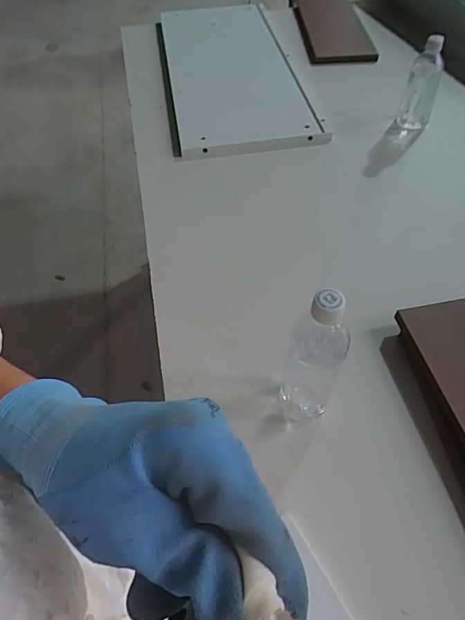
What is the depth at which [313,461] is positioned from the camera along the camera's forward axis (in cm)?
55.4

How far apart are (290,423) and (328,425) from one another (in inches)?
2.07

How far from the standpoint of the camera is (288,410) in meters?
0.577

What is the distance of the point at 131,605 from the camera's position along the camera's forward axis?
0.638 feet

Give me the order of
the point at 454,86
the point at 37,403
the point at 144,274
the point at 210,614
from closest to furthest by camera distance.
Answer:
the point at 210,614 < the point at 37,403 < the point at 454,86 < the point at 144,274

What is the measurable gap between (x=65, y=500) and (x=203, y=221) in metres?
0.908

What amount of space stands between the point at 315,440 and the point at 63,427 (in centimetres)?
42.8

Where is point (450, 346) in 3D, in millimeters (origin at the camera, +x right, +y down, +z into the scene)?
(304, 51, 612)

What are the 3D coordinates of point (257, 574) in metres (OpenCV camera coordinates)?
(0.010, 0.103, 0.170)

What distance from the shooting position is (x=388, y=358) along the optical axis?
0.640m

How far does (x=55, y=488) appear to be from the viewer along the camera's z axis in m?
0.181

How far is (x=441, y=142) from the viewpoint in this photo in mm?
1007

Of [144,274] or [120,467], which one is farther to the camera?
[144,274]

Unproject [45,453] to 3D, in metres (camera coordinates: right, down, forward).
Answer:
(-0.082, 0.063, 0.193)

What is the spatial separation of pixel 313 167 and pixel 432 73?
315 millimetres

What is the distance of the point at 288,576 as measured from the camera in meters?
0.180

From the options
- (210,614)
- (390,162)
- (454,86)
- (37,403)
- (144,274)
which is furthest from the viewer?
(144,274)

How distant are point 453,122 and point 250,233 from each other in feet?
1.900

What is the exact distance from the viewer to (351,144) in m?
0.969

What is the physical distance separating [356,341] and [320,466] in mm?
188

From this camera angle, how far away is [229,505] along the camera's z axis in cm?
17.1

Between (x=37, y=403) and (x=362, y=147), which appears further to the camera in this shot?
(x=362, y=147)

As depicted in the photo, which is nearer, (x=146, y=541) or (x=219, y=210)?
(x=146, y=541)
